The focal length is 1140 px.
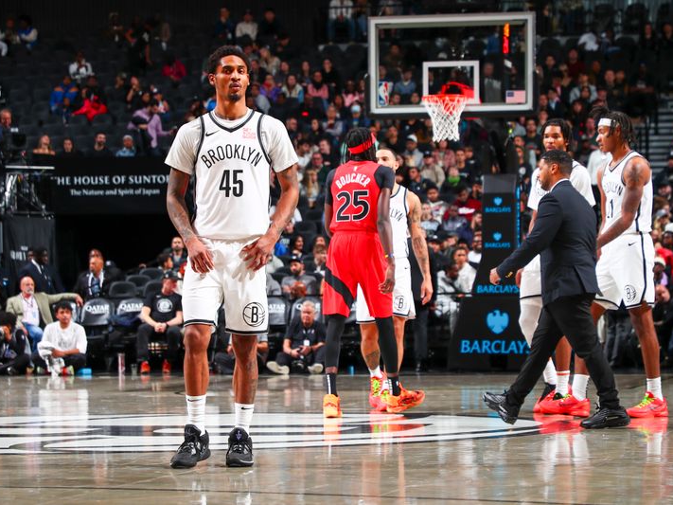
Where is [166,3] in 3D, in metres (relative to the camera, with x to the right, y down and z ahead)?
(-4.29, -6.27, 28.67)

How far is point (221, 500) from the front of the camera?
4937 mm

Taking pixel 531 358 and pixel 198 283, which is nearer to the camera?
pixel 198 283

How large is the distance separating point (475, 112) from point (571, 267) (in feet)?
22.3

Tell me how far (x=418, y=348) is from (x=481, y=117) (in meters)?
3.14

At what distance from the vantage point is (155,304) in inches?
637

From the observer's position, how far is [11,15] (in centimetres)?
2834

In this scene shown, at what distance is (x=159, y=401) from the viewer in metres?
10.4

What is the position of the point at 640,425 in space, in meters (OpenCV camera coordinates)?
(2.07, 1.18, 7.72)

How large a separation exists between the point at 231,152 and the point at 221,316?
9586 millimetres

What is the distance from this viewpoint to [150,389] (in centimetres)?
1200

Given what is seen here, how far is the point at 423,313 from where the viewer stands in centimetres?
1512

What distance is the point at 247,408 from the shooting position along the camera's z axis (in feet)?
20.5

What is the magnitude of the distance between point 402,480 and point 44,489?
1.68 m

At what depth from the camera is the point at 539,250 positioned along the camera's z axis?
7.51 metres

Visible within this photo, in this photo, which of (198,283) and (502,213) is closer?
(198,283)

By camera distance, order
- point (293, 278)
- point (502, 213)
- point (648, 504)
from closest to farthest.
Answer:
point (648, 504)
point (502, 213)
point (293, 278)

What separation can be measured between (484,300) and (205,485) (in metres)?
9.15

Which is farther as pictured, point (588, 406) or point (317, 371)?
point (317, 371)

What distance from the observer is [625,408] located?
26.8ft

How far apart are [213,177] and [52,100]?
60.9ft

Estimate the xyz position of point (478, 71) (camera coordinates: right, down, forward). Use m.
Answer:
(1.82, -2.32, 14.57)

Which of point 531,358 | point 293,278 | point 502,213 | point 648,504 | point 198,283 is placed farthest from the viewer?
point 293,278
